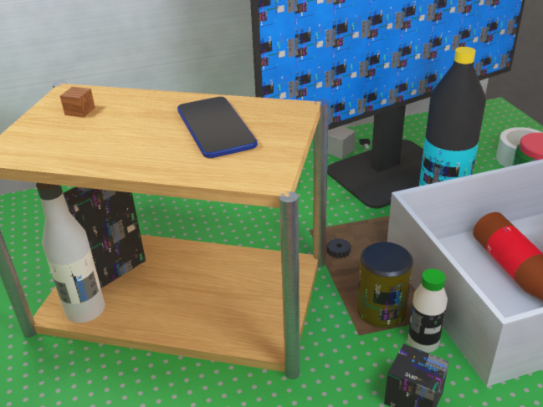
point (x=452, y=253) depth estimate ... 1042 millimeters.
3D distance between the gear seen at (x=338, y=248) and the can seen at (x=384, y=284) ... 195 millimeters.
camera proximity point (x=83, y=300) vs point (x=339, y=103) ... Point (x=83, y=300).
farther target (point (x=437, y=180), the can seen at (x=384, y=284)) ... Point (x=437, y=180).
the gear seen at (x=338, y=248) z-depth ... 1048 millimeters.
